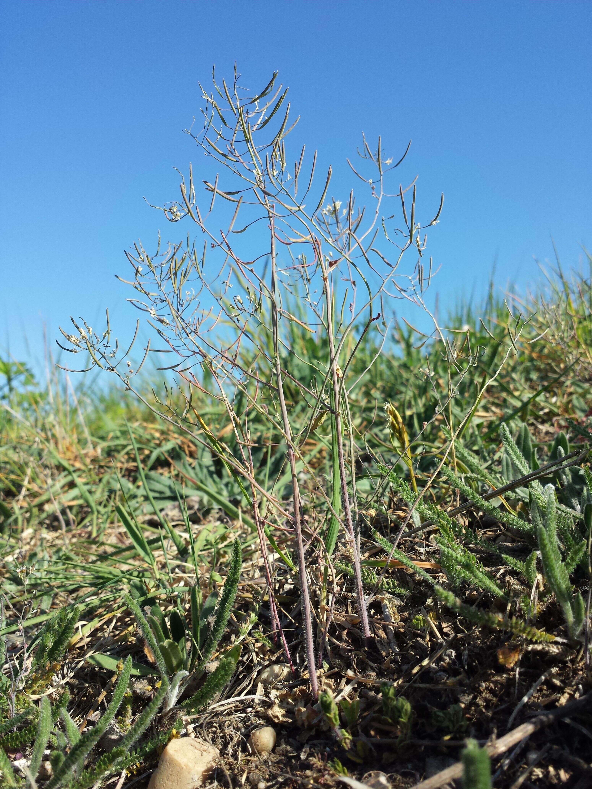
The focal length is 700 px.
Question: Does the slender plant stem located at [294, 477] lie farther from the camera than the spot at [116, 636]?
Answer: No.

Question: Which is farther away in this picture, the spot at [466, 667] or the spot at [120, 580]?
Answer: The spot at [120, 580].

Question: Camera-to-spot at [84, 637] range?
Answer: Approximately 284 millimetres.

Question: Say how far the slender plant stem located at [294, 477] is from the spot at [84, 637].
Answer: Approximately 132 millimetres.

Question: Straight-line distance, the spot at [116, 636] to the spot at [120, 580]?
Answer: Approximately 25 millimetres.

